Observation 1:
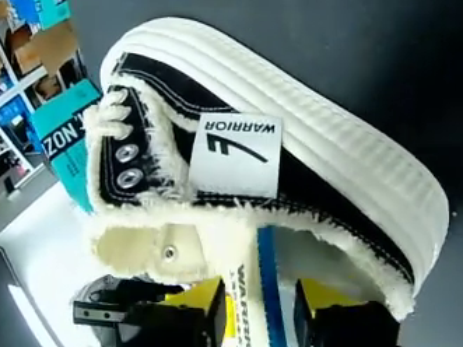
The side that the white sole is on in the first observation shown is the right.
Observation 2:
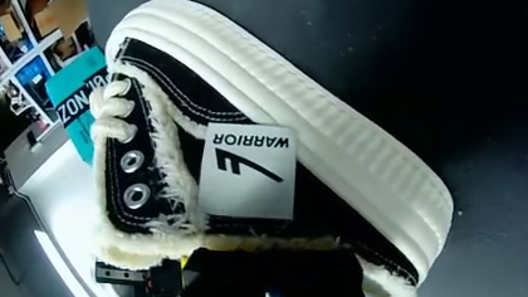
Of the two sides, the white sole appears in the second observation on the right.
